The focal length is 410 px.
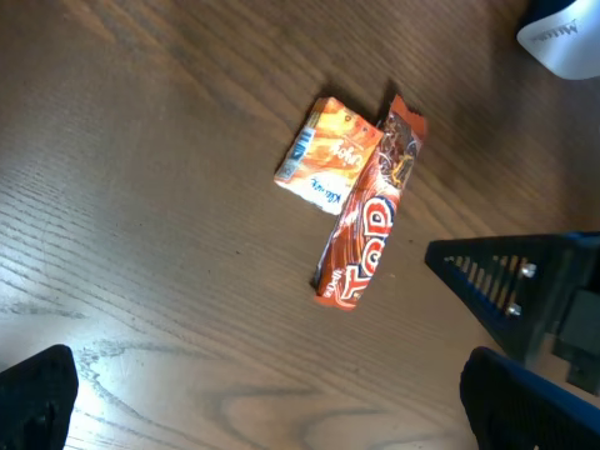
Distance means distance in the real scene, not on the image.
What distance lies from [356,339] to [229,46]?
27.4 cm

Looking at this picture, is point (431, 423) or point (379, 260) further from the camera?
point (431, 423)

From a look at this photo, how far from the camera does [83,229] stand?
0.271 metres

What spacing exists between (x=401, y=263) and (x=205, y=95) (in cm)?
22.8

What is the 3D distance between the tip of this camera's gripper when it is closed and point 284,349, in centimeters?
27.3

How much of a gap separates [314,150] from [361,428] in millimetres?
289

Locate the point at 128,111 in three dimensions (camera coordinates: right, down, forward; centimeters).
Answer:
(-11.6, -7.7, 26.5)

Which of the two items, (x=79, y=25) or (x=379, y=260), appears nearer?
(x=79, y=25)

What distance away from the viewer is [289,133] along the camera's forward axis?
12.32 inches

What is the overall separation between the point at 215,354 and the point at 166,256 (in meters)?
0.095

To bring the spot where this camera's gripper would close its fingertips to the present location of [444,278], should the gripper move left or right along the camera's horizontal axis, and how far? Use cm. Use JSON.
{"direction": "right", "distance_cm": 9.2}

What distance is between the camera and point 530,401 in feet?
0.247

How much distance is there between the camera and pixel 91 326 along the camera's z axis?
0.288 m

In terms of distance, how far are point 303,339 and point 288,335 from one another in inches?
0.61

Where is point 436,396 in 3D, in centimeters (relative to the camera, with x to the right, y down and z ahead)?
(14.5, 18.3, 44.3)

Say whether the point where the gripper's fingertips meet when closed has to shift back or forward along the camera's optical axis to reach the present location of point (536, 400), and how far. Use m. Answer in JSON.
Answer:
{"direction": "back", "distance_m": 0.021}

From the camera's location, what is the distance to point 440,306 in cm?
41.4

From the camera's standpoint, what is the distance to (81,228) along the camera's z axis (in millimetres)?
270

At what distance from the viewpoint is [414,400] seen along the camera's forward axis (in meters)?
0.432

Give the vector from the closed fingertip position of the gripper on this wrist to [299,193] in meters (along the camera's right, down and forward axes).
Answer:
(0.008, -0.057, 0.206)

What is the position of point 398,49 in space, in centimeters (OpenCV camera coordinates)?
(7.8, -14.1, 33.2)

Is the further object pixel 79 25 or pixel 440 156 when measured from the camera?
pixel 440 156

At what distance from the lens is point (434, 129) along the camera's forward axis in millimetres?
362

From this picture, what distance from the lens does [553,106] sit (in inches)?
16.07

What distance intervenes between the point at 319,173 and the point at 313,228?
58 millimetres

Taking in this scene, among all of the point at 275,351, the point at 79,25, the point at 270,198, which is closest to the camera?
the point at 79,25

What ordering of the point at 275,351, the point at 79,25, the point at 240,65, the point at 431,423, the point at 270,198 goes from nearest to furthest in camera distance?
the point at 79,25
the point at 240,65
the point at 270,198
the point at 275,351
the point at 431,423
